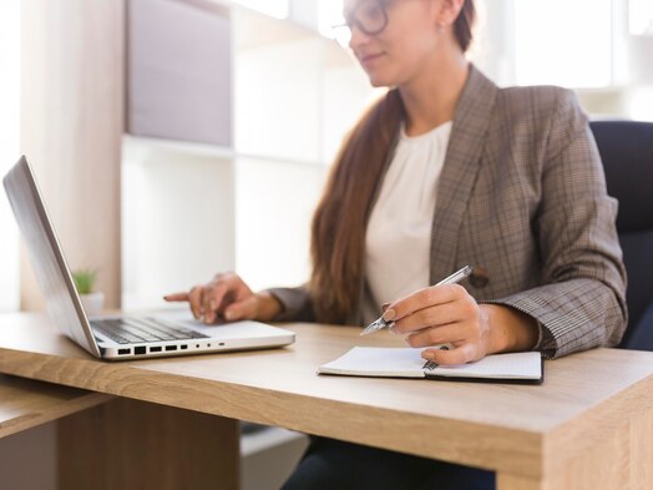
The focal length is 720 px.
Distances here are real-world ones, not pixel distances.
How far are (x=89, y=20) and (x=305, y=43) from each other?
0.72m

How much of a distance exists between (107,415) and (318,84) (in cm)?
123

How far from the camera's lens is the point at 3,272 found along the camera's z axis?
1.49 m

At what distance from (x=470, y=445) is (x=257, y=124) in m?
1.79

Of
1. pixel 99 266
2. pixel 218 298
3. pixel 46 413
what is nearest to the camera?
pixel 46 413

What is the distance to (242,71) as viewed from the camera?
218cm

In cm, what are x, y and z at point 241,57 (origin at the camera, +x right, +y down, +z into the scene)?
(-26, -56, 217)

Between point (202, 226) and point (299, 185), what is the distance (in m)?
0.41

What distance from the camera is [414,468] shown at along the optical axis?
0.93 metres

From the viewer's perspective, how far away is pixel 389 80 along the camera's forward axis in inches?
48.5

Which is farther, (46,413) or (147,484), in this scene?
(147,484)

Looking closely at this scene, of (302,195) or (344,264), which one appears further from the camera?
(302,195)

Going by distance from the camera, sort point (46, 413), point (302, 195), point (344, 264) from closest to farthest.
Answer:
point (46, 413) < point (344, 264) < point (302, 195)

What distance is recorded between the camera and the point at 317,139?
2123 millimetres

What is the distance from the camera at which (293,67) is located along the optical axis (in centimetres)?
211

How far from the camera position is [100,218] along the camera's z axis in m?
1.53

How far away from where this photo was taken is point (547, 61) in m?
2.96

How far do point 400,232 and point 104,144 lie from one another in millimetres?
676

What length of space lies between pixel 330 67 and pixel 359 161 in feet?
3.74

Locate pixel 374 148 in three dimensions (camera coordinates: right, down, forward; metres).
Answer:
(0.09, -0.18, 1.35)

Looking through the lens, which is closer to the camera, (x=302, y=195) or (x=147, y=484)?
(x=147, y=484)

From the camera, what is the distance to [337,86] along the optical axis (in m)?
2.41

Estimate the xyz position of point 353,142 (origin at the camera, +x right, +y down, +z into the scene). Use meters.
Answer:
(0.05, -0.20, 1.39)
